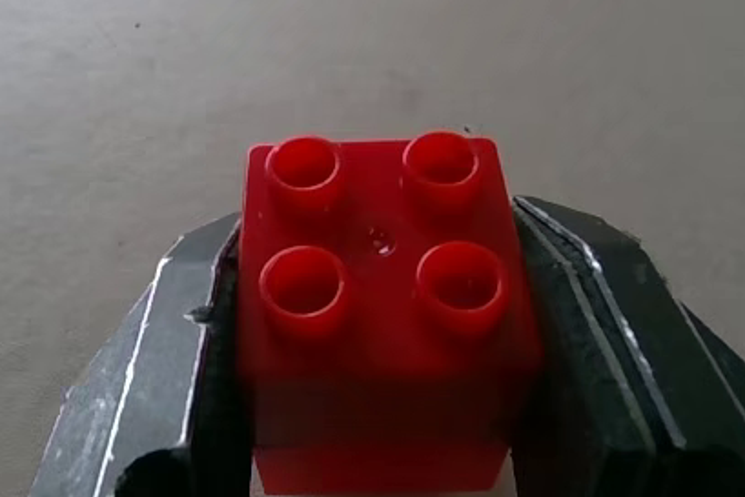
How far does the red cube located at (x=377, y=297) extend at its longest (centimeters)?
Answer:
4.2 cm
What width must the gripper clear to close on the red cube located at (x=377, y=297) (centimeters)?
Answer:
2.9 cm
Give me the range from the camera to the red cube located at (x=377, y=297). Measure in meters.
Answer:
0.073 m
